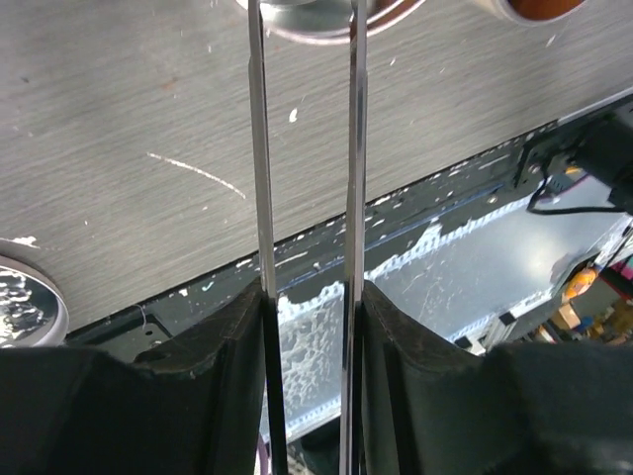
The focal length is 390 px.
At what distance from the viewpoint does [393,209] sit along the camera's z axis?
0.390 metres

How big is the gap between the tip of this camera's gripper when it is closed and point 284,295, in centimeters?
26.1

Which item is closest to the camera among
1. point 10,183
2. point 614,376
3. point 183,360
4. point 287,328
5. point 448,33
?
point 614,376

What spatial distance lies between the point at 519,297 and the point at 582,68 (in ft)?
1.727

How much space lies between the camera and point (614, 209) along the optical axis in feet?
1.332

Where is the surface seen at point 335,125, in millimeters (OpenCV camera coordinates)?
(14, -84, 287)

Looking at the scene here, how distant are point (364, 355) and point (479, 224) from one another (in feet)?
1.377

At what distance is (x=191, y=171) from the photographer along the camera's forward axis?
0.855ft

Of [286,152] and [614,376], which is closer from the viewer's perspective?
[614,376]

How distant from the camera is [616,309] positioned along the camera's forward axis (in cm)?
447.5

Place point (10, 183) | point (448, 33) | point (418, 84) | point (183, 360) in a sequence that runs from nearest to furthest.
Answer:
point (183, 360) → point (10, 183) → point (448, 33) → point (418, 84)

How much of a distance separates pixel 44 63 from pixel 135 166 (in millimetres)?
71

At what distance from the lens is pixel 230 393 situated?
84 mm

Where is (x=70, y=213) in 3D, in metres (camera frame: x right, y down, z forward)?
(-0.156, -0.016, 0.243)

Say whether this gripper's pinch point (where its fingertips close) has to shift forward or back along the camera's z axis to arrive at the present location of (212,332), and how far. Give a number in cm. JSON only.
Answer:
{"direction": "back", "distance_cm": 6.0}

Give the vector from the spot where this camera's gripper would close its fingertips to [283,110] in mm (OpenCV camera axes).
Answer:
(-20, -103, 110)

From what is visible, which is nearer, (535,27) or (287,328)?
(535,27)

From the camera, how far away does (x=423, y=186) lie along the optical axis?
0.386 m

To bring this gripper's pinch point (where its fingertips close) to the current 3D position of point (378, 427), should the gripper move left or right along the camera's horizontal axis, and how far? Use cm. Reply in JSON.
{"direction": "right", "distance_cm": 1.7}

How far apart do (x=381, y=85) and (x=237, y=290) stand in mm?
220

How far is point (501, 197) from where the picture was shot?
1.527 feet

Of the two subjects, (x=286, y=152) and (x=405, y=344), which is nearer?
(x=405, y=344)

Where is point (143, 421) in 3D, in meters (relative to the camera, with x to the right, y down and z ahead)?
(-0.022, 0.023, 0.050)

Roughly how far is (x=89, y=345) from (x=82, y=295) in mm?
64

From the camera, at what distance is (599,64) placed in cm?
37.6

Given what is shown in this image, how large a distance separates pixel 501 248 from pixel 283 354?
0.353 meters

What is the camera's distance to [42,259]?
0.842 ft
